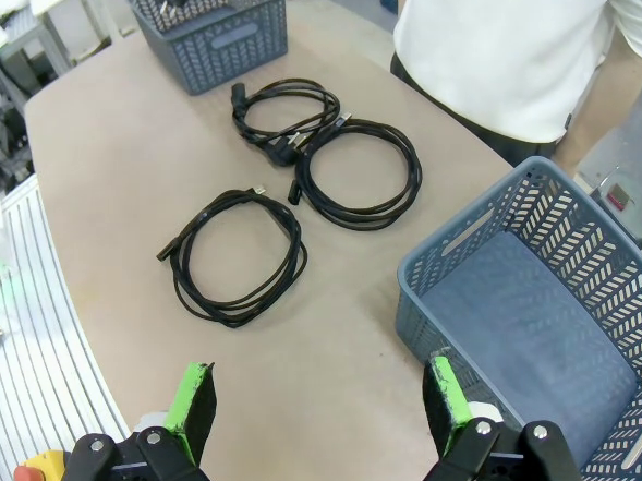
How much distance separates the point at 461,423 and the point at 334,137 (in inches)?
19.21

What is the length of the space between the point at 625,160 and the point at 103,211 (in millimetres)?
2136

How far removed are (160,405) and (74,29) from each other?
9.061 feet

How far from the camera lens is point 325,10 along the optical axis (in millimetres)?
2524

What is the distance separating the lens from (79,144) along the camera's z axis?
0.59 m

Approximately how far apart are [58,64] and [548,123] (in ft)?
6.22

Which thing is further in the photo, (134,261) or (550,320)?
(134,261)

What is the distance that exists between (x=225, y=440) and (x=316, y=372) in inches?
4.72

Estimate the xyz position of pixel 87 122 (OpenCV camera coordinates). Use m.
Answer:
(-0.430, -0.223, 0.622)

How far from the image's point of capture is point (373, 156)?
1.745 ft

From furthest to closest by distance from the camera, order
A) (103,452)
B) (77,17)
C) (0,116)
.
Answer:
(77,17)
(0,116)
(103,452)

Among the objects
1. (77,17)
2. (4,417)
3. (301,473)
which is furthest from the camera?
(77,17)

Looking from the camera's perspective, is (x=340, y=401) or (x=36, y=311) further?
(x=36, y=311)

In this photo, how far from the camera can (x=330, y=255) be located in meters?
0.46

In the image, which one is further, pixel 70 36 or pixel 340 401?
pixel 70 36

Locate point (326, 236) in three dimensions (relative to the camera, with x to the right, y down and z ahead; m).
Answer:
(0.007, -0.005, 0.473)

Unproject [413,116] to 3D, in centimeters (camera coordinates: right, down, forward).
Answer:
(14.0, -18.9, 57.0)

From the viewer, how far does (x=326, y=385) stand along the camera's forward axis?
38.6 cm

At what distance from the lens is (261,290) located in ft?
1.40

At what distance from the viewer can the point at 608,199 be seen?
103.1 centimetres

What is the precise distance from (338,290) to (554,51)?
0.42 metres

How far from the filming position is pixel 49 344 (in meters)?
0.56

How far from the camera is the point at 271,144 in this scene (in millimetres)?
530
